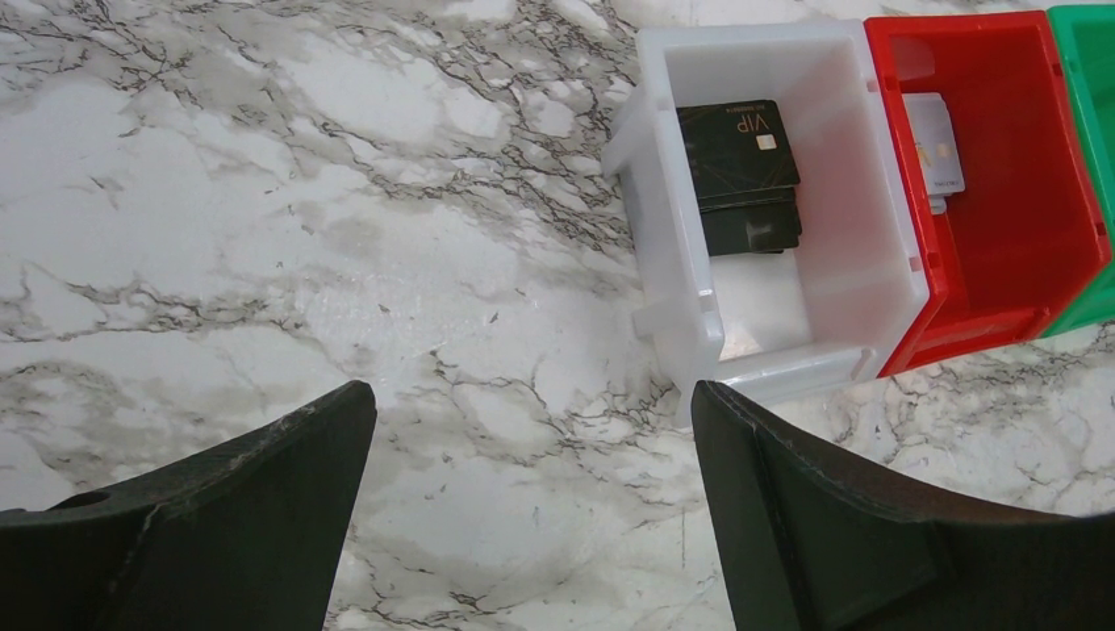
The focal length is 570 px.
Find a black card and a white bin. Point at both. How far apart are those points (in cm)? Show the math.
Black card: at (733, 132), depth ≈ 31.8 cm
White bin: at (784, 325), depth ≈ 33.3 cm
Offset across the image ≈ 11.4 cm
Depth offset = 33.3 − 31.8 = 1.5 cm
Distance = √(offset across the image² + depth offset²) = √(11.4² + 1.5²) = 11.5 cm
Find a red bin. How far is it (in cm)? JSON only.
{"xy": [1015, 250], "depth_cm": 33.3}
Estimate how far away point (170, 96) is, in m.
0.27
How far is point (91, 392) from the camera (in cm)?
25.3
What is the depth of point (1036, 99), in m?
0.31
